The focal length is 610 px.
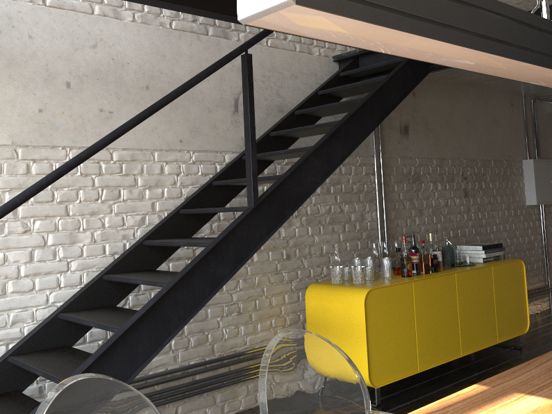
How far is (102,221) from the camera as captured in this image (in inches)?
140

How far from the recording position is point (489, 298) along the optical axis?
5.09 meters

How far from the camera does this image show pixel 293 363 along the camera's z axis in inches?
76.0

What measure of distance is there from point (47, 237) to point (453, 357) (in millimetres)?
3058

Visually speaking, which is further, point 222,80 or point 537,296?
point 537,296

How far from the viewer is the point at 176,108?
390 centimetres

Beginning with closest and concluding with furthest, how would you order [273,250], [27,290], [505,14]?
[505,14] → [27,290] → [273,250]

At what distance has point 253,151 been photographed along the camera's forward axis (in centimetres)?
310

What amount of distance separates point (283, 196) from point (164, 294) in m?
0.85

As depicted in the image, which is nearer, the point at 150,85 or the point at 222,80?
the point at 150,85

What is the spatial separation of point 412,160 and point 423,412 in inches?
156

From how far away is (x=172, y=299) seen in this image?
9.16 ft

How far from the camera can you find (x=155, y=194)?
379 centimetres

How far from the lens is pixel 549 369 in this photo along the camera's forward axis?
7.12 ft

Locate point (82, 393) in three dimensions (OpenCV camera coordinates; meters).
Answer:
(-0.47, 0.45, 1.55)

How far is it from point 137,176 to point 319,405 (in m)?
2.19

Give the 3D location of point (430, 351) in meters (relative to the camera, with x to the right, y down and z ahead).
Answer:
(1.12, 1.03, 4.52)

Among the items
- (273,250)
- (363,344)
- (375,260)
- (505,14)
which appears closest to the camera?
(505,14)

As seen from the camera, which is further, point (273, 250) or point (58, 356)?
point (273, 250)

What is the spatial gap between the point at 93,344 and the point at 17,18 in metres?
1.83

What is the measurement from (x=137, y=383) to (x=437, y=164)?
3475 mm

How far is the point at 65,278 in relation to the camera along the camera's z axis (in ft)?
11.2

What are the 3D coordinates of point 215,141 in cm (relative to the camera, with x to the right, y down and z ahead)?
(-40, -44, 410)
